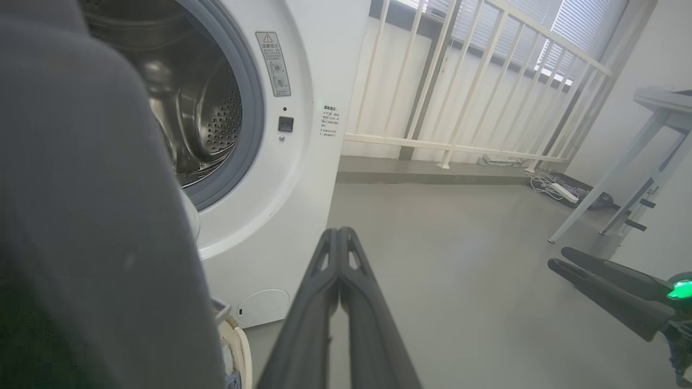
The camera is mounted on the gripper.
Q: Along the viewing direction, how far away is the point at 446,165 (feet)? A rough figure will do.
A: 5ft or so.
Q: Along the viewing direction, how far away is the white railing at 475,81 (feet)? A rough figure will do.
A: 4ft or so.
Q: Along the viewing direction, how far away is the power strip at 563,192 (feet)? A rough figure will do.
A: 6ft or so.
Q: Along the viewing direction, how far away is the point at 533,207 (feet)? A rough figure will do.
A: 5ft or so.
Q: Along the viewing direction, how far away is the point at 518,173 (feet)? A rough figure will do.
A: 6ft or so.
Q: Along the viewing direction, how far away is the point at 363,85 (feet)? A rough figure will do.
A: 4ft or so.
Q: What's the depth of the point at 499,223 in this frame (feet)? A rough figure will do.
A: About 4ft from the camera.
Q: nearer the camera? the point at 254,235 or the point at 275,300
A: The point at 254,235, I think.
